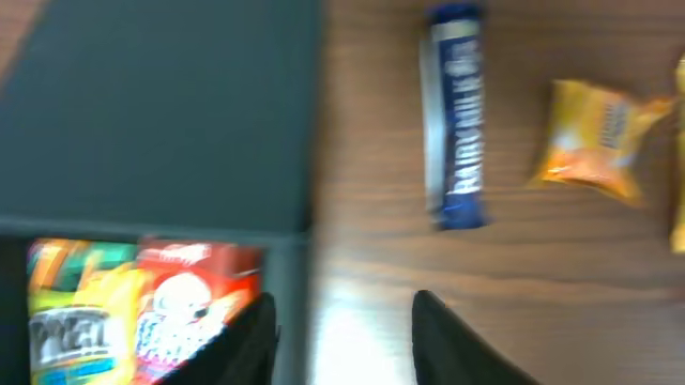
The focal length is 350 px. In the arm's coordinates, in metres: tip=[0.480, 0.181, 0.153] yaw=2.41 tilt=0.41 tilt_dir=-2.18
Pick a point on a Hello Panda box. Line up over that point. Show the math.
Hello Panda box: at (200, 273)
Where the gripper would land: (351, 233)
Gap right in the picture ≈ -0.091 m
Gap up in the picture ≈ -0.018 m
Picture right, in the arm's axes = (cos(yaw), sin(yaw)) = (cos(2.41), sin(2.41)) = (-0.744, 0.668)
Picture up, in the arm's axes = (-sin(yaw), cos(yaw)) = (-0.668, -0.744)
Move = gap right × picture right + gap up × picture up = -0.091 × (-0.744, 0.668) + (-0.018) × (-0.668, -0.744) = (0.080, -0.047) m
Goal = tip + move = (0.480, 0.181) + (0.080, -0.047) = (0.560, 0.134) m
Distance to move = √(0.080² + (-0.047)²) = 0.093 m
Lined up to begin with (within 0.02 m)? 0.093 ≥ 0.02, so no
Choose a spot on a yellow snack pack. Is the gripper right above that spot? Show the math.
Yellow snack pack: at (600, 124)
Where the gripper would land: (351, 233)
Gap right in the picture ≈ 0.154 m
Gap up in the picture ≈ 0.074 m
Picture right, in the arm's axes = (cos(yaw), sin(yaw)) = (cos(2.41), sin(2.41)) = (-0.744, 0.668)
Picture up, in the arm's axes = (-sin(yaw), cos(yaw)) = (-0.668, -0.744)
Move = gap right × picture right + gap up × picture up = 0.154 × (-0.744, 0.668) + 0.074 × (-0.668, -0.744) = (-0.164, 0.048) m
Goal = tip + move = (0.480, 0.181) + (-0.164, 0.048) = (0.316, 0.229) m
Distance to move = √((-0.164)² + 0.048²) = 0.171 m
Lined up (within 0.02 m)? 0.171 ≥ 0.02, so no
